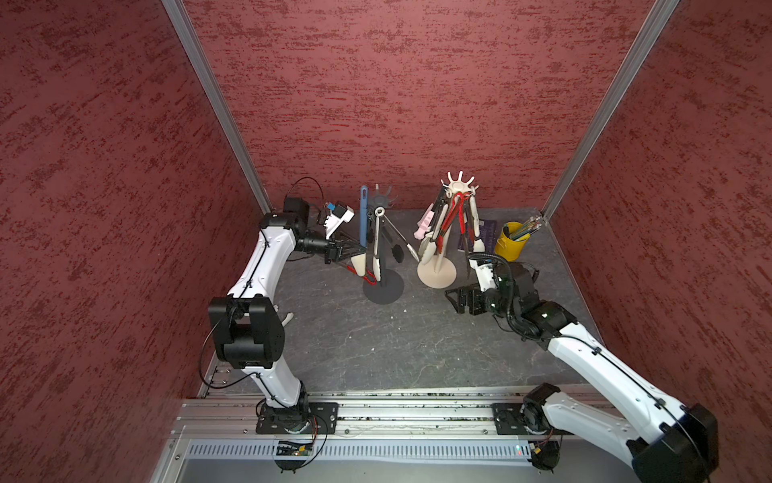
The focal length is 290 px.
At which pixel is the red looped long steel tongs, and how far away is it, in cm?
(463, 197), 71.8 cm
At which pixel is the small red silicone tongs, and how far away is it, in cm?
(460, 196), 70.4 cm
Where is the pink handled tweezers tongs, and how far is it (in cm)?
(423, 225), 80.0 cm
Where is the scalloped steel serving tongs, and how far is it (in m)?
(428, 245), 0.822 m
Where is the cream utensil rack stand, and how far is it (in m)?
(436, 272), 1.038 m
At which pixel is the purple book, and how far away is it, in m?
(488, 230), 1.160 m
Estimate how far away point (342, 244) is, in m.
0.715
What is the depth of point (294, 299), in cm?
97.3
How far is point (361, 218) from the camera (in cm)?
71.2
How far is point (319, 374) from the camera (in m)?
0.828
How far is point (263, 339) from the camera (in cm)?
46.9
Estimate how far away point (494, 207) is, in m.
1.252
